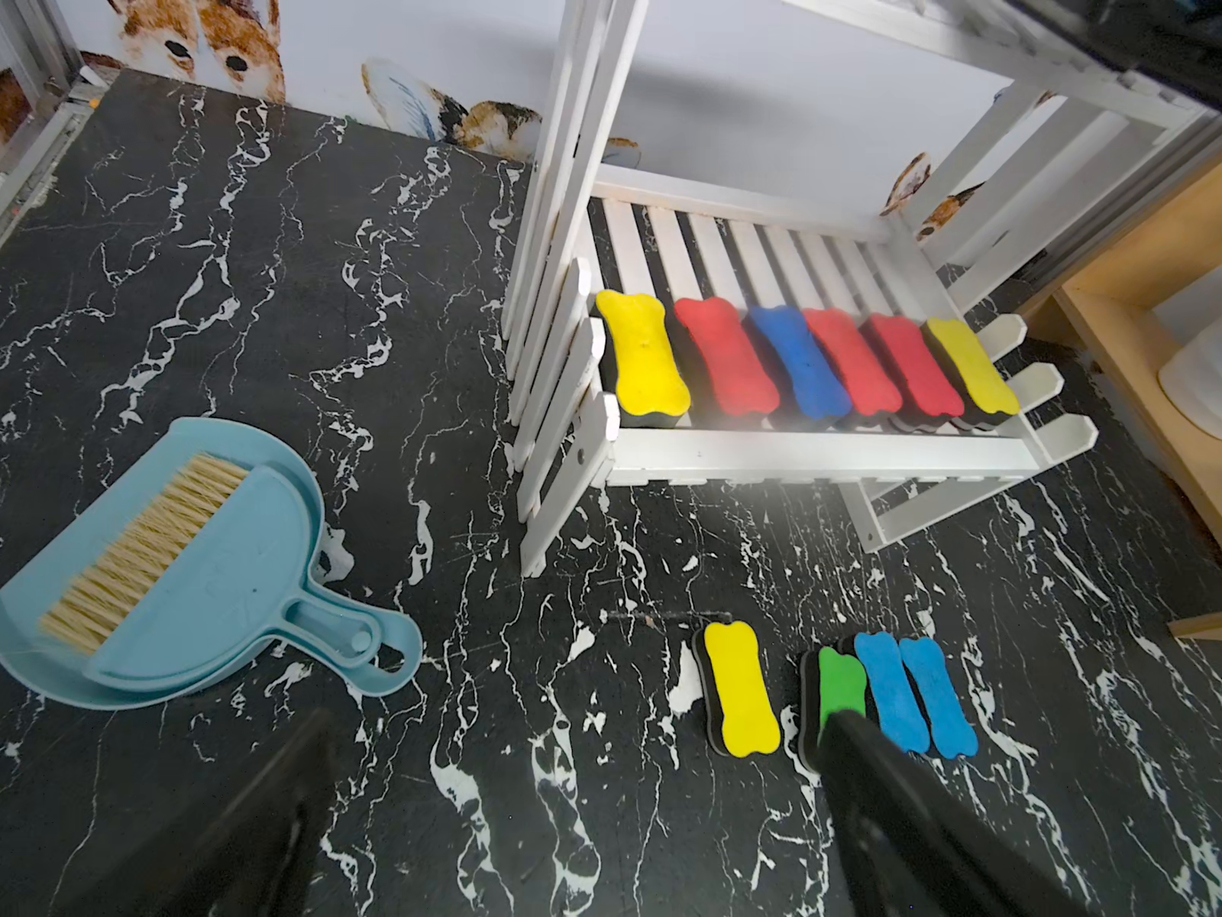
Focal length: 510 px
<question>check: width of the loose yellow eraser at (737, 686) < 2 centimetres?</question>
<answer>No.</answer>
<question>Determine whether the loose green eraser at (841, 686) or the blue dustpan is closer to the camera.</question>
<answer>The blue dustpan.</answer>
<question>Tell me how far into the scene the loose yellow eraser at (737, 686) sits, measured from the camera. [centimetres]</question>
<answer>31.5 centimetres.</answer>
